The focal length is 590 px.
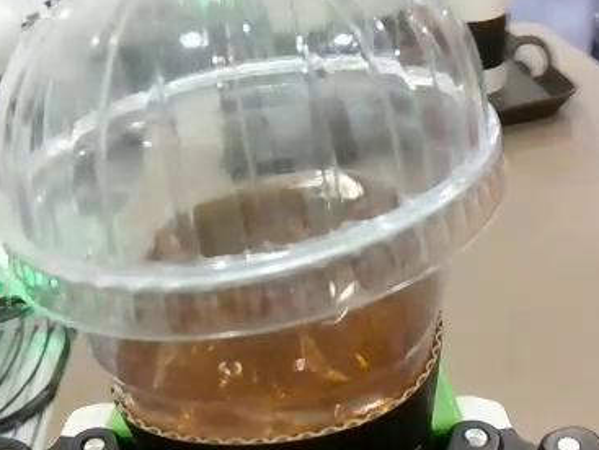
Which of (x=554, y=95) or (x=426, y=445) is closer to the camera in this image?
(x=426, y=445)

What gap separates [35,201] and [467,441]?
8.6cm

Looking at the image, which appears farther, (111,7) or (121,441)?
(121,441)

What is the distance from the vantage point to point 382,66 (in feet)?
0.280

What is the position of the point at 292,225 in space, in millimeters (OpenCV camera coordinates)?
(-1, 0, 81)

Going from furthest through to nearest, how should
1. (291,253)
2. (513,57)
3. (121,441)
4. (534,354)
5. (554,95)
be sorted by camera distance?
(513,57), (554,95), (534,354), (121,441), (291,253)

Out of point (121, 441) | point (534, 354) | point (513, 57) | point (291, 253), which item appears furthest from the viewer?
point (513, 57)

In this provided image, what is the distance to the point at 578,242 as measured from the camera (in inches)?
16.52

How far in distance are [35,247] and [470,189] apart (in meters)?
0.067

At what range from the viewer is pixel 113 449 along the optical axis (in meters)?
0.101

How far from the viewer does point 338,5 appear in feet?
0.281

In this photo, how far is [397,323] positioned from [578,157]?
0.492 m

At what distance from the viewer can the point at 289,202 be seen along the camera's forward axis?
0.081m

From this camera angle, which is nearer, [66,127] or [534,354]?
[66,127]

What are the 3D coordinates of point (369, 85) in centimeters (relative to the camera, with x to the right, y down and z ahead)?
(1.0, -2.0, 8.4)

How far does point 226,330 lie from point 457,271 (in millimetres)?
375

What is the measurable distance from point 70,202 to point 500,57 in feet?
2.044

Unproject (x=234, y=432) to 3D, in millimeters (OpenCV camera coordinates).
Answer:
(-11, 34, 93)

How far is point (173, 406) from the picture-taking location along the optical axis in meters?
0.096

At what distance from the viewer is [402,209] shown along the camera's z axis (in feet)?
0.272

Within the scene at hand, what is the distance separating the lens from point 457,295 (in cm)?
41.0

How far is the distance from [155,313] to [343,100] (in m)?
0.040

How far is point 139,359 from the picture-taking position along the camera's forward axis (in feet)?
0.301
